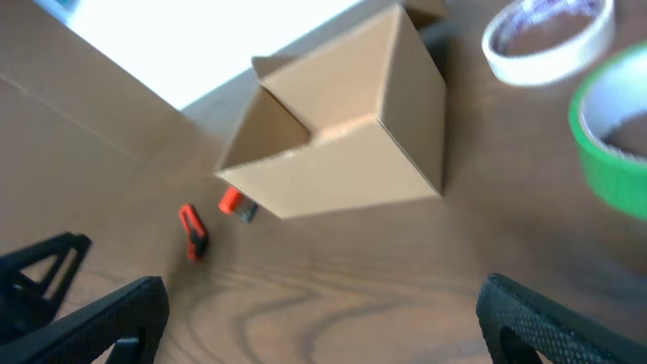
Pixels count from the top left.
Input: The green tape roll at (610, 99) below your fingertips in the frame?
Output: No.
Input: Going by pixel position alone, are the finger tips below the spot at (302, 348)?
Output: No.
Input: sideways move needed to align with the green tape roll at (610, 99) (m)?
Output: 0.175 m right.
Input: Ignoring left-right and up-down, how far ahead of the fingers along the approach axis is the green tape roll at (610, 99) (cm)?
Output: 13.0 cm.
